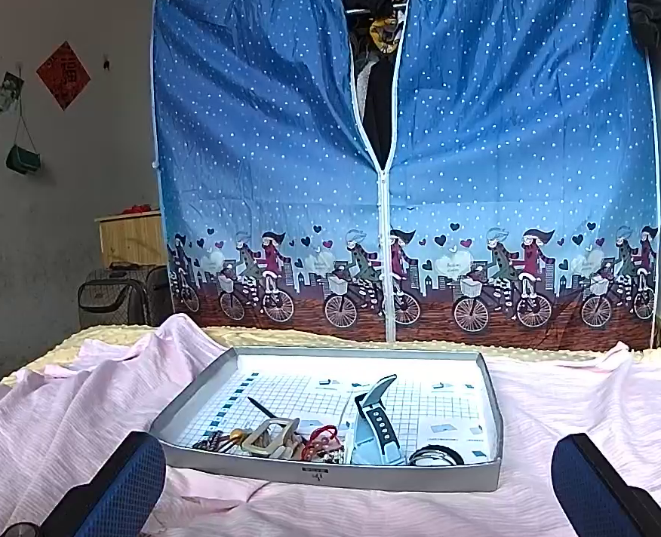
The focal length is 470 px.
| the surface at column 207, row 53 depth estimate | 134.7 cm |
| camera distance difference the surface at column 142, row 42 vs the surface at column 90, row 376 | 225.5 cm |
| the surface at column 507, row 93 distance to camera | 109.9 cm |
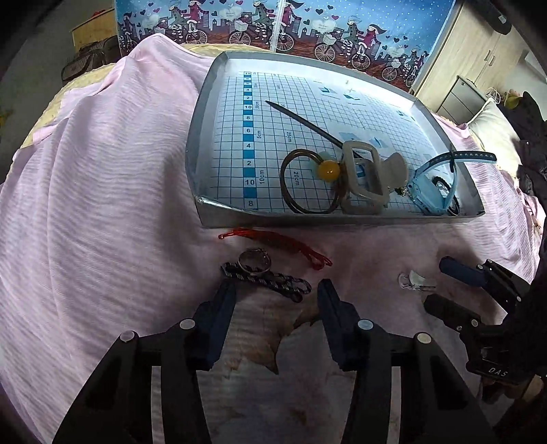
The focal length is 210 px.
| the surface at column 442, row 160 depth estimate | 14.4 cm |
| camera distance difference the surface at column 200, row 87 vs the surface at column 278, row 244 | 3.5 cm |
| the surface at column 419, row 353 distance to camera | 5.4 cm |
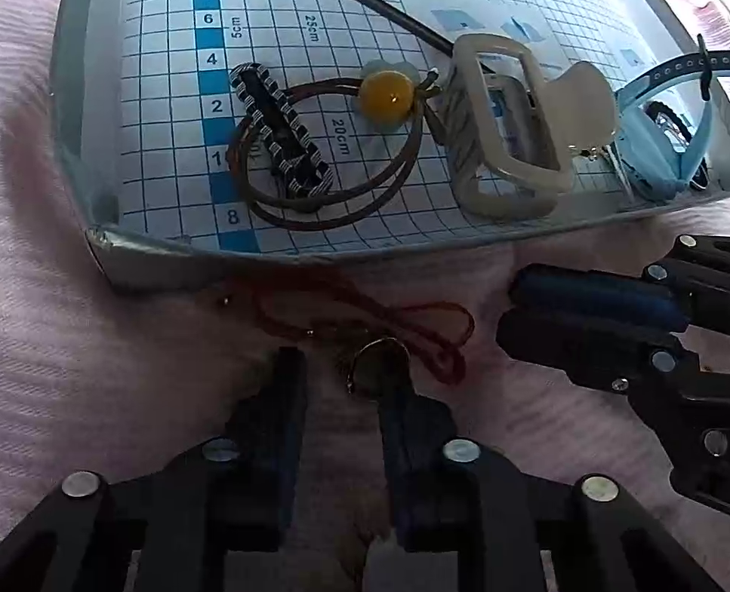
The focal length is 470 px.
| the surface at column 359, row 463 depth estimate | 11.1 cm |
| camera distance difference the surface at column 654, row 100 vs the surface at column 78, row 480 | 15.4 cm |
| the surface at column 53, row 259 distance to camera | 8.7 cm |
